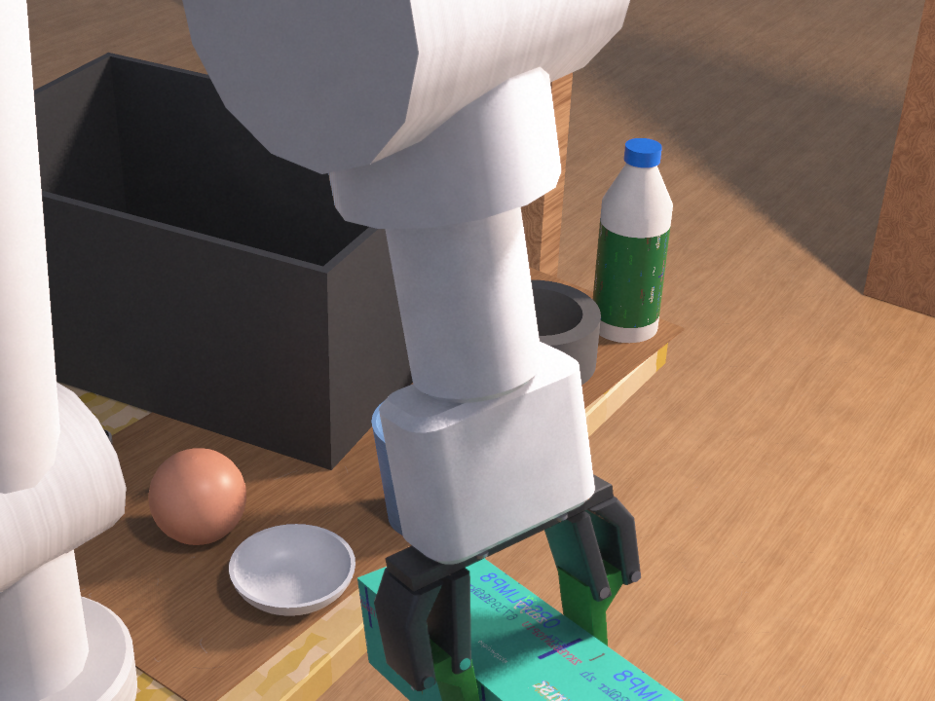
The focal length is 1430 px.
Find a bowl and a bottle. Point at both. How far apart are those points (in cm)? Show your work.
Bowl: pixel (292, 569), depth ≈ 97.4 cm
Bottle: pixel (633, 246), depth ≈ 118.9 cm
Difference across the image ≈ 34.8 cm
Depth difference = 118.9 - 97.4 = 21.5 cm
Total distance = √(difference across the image² + depth difference²) = √(34.8² + 21.5²) = 40.9 cm
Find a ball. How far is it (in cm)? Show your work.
Location: (197, 497)
Opposite edges: (148, 496), (245, 496)
Apparent size = 245 - 148 = 97 px
Physical size ≈ 6.5 cm
Distance = focal length · physical size / apparent size = 1430 · 6.5 / 97 = 95.8 cm
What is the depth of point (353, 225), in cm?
127.8
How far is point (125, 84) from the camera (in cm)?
131.3
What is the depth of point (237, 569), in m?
0.952
